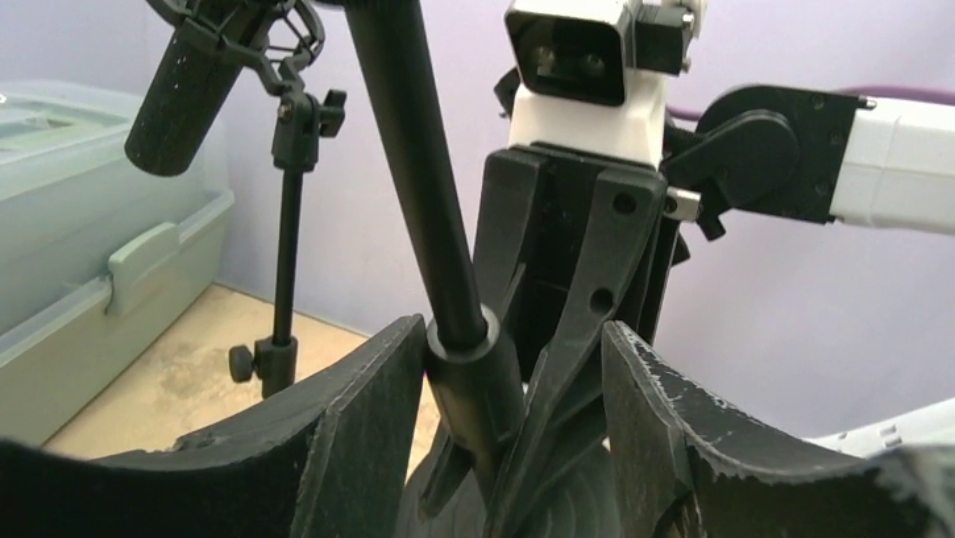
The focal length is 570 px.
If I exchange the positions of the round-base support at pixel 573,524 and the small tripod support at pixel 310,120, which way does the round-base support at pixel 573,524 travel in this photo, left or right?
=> left
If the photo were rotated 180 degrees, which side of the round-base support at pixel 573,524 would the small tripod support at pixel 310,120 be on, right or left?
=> right
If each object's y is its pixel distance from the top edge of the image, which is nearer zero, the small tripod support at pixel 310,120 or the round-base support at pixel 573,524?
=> the small tripod support
